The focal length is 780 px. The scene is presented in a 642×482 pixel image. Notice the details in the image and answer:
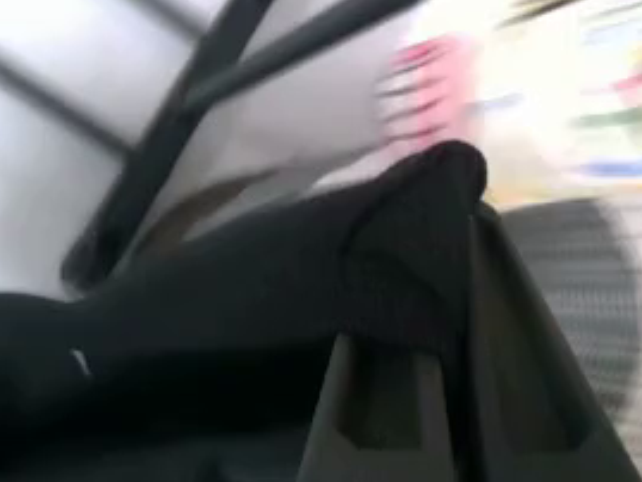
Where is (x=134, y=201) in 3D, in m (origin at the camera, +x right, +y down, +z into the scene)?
(-0.174, -0.038, 0.738)

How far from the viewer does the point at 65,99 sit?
73.2cm

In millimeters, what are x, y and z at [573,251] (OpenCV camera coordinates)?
(225, 9, 681)

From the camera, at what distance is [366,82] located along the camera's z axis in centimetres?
88.8

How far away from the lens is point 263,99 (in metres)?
0.829

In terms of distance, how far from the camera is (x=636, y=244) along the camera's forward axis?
24.82 inches

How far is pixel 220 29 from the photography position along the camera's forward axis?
785 millimetres

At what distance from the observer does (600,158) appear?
0.189 meters

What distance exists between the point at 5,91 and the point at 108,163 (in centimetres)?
10.9

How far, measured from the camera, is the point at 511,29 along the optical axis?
0.225m

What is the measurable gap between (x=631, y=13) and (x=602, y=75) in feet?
0.063

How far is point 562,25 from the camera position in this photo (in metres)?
0.212

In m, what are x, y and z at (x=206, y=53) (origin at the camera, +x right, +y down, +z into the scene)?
(-0.114, -0.189, 0.782)

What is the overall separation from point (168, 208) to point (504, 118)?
0.593 m

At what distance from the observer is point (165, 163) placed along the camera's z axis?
2.445ft
